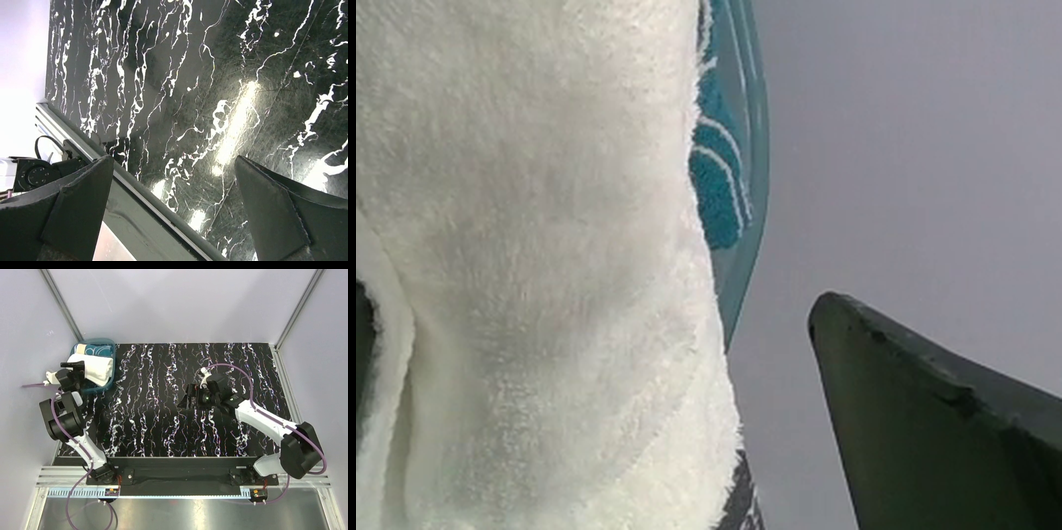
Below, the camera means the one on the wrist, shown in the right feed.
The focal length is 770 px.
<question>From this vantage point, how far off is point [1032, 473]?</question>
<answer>82 millimeters</answer>
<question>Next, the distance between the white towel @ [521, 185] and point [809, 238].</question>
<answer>356 millimeters</answer>
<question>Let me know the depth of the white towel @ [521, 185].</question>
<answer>141 millimeters</answer>
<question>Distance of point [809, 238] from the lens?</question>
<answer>484 millimeters</answer>
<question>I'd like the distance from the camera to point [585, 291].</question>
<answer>154 millimeters</answer>
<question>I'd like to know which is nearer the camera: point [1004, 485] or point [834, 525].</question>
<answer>Point [1004, 485]</answer>
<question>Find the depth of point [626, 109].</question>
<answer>143 millimeters</answer>
